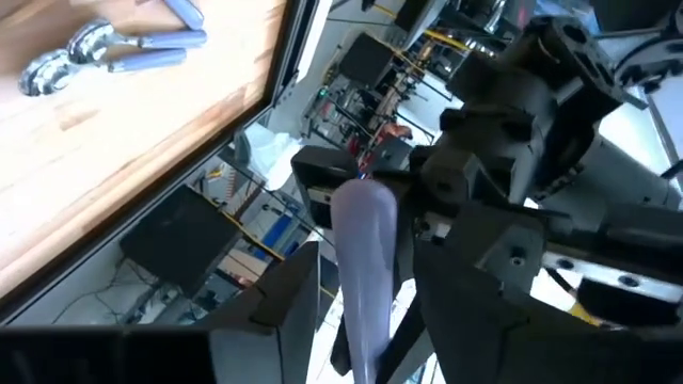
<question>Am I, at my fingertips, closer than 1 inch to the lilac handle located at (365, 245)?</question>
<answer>yes</answer>
